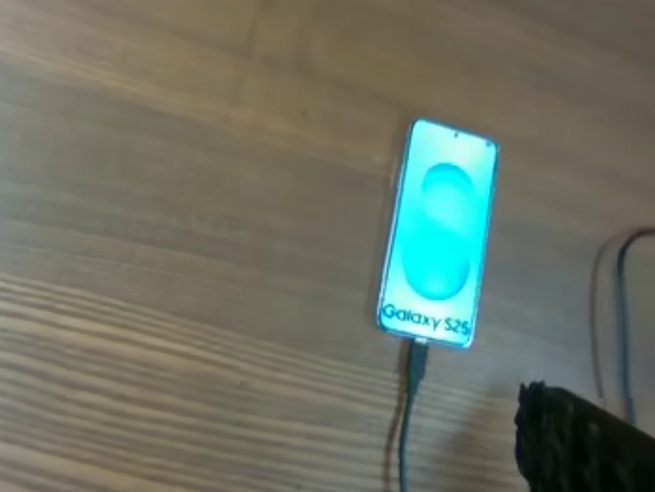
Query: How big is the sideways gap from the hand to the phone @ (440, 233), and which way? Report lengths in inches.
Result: To line the gripper up with the phone @ (440, 233), it needs to move 5.1in to the right.
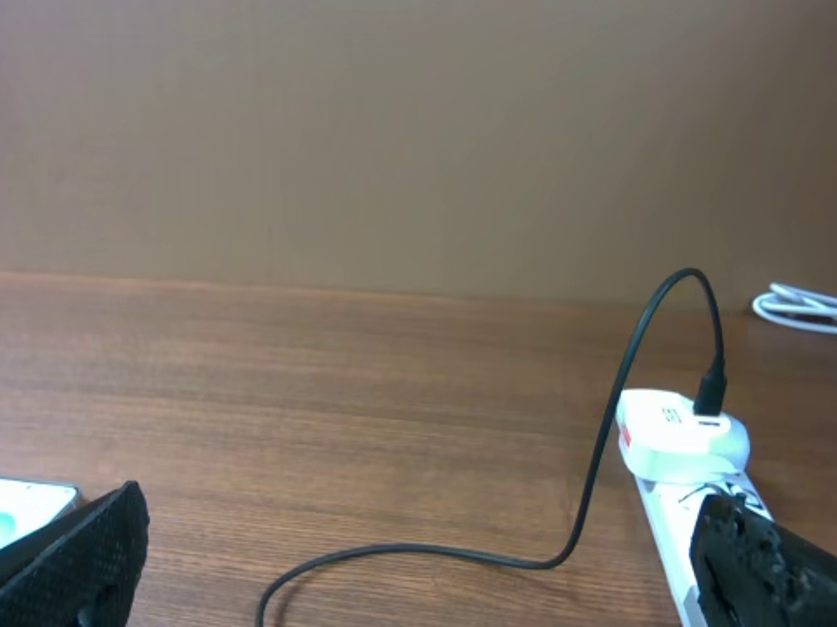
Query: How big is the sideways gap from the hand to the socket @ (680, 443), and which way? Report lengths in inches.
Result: To line the gripper up with the socket @ (680, 443), it needs to move 5.9in to the right.
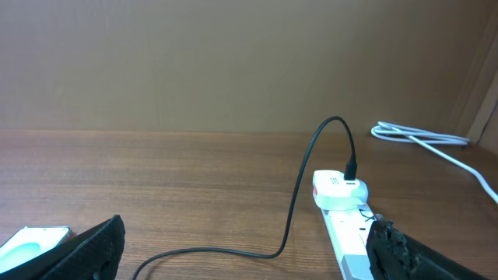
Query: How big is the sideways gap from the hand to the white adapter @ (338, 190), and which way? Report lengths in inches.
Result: To line the gripper up with the white adapter @ (338, 190), it needs to move 4.8in to the right.
